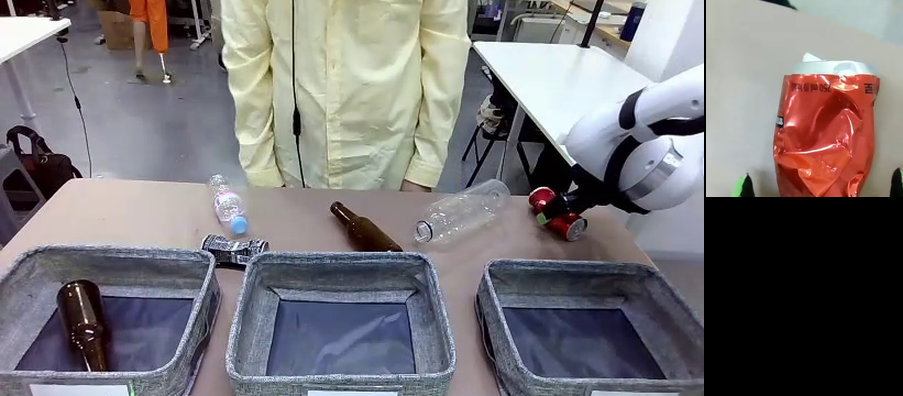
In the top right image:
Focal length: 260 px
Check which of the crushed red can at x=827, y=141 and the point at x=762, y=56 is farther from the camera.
the point at x=762, y=56
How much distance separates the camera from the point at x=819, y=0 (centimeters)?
approx. 108.5 cm
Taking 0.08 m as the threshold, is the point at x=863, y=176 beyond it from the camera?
yes
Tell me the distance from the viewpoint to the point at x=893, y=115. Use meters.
approx. 0.160 m
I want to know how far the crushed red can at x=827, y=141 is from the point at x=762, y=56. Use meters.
approx. 0.079 m
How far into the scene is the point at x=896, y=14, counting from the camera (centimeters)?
approx. 106.1 cm
